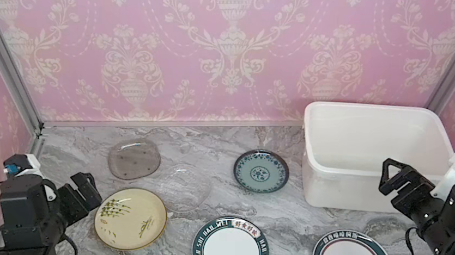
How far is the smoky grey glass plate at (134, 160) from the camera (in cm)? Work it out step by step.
Physical size: about 14.6 cm
Opposite edges: (108, 160), (160, 160)
Size in the image = 160 - 108 = 52 px
Focal length: about 400 px
Distance from the camera = focal length * physical size / size in the image = 400 * 14.6 / 52 = 112.3 cm
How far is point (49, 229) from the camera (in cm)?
60.9
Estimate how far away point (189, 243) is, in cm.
97.1
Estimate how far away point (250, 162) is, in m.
1.141
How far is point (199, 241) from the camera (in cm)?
97.2
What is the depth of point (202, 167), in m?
1.130
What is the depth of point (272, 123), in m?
1.263
